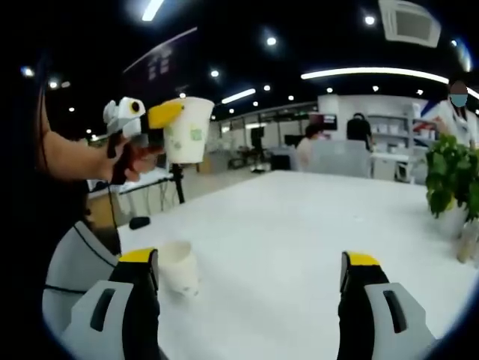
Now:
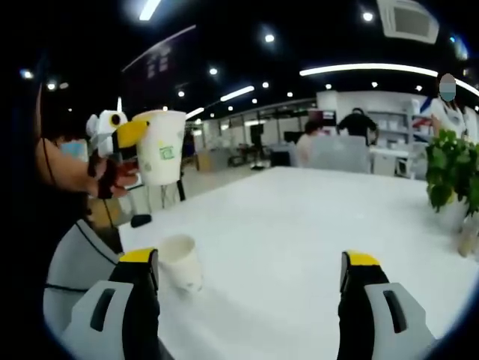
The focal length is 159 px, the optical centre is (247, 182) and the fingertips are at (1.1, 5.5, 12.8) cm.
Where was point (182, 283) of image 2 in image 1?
[179, 287]
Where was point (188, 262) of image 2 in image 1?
[185, 266]
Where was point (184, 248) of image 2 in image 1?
[181, 252]
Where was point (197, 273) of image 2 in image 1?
[194, 277]
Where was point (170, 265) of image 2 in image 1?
[166, 268]
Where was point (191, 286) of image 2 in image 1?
[188, 290]
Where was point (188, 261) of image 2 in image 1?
[185, 264]
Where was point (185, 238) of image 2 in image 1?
[182, 242]
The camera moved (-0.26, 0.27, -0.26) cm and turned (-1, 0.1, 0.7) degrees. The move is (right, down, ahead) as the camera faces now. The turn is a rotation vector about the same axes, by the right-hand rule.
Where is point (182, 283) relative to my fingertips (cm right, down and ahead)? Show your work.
In image 1: (179, 287)
Lens distortion: too large to triangulate
Depth ≈ 20.3 cm
Right of the camera ≈ -10.4 cm
Down from the camera ≈ 16.3 cm
From the fingertips = (right, down, depth) − fingertips = (-10.4, 16.3, 20.3) − (1.1, 5.5, 12.8) = (-11.5, 10.8, 7.5) cm
Between the fingers? no
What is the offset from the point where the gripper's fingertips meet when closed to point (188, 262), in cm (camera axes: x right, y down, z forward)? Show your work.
In image 1: (185, 266)
Lens distortion: too large to triangulate
Depth ≈ 19.8 cm
Right of the camera ≈ -8.4 cm
Down from the camera ≈ 11.6 cm
From the fingertips = (right, down, depth) − fingertips = (-8.4, 11.6, 19.8) − (1.1, 5.5, 12.8) = (-9.5, 6.1, 7.0) cm
Between the fingers? no
